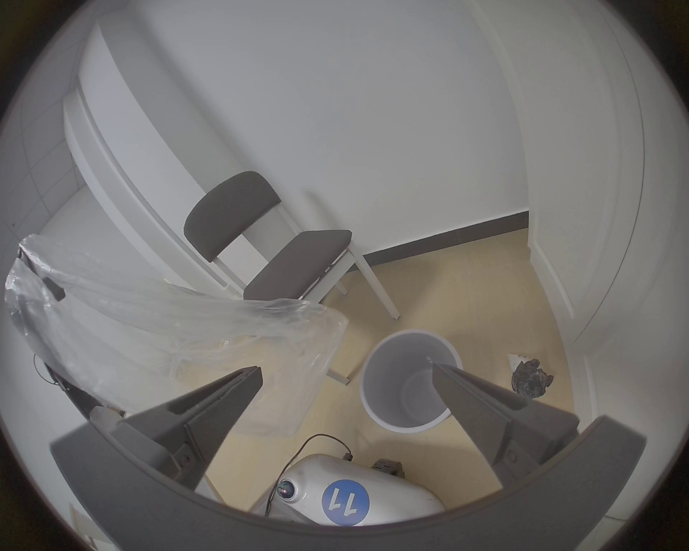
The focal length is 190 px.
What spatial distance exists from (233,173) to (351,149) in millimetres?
580

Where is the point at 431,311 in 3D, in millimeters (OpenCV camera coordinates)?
(343, 140, 679)

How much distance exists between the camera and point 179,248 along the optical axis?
1.044 meters

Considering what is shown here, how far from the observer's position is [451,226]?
2.510ft

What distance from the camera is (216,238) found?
0.602 meters

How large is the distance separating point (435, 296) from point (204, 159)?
46.55 inches

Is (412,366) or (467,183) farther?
(467,183)

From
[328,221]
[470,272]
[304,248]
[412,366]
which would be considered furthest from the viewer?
[328,221]

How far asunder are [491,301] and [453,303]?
144 millimetres

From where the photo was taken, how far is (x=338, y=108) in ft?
1.767

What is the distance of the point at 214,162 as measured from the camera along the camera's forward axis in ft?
2.186

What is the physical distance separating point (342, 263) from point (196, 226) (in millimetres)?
563

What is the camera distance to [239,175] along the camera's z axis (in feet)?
2.019

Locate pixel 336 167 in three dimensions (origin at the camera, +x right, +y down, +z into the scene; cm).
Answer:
(-3.2, -45.9, 72.0)

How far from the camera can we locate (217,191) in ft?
1.908

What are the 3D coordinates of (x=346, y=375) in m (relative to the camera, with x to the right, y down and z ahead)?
(0.010, 0.395, 0.686)

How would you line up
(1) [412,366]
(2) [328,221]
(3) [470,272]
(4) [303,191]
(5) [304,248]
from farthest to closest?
(2) [328,221]
(4) [303,191]
(3) [470,272]
(5) [304,248]
(1) [412,366]

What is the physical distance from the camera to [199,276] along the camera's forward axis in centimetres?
116.5

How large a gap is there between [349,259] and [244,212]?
1.489 feet

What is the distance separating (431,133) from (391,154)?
0.171m

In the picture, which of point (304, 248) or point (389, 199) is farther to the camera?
point (389, 199)

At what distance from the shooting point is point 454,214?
72.2cm

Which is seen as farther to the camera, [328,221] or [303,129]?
[328,221]
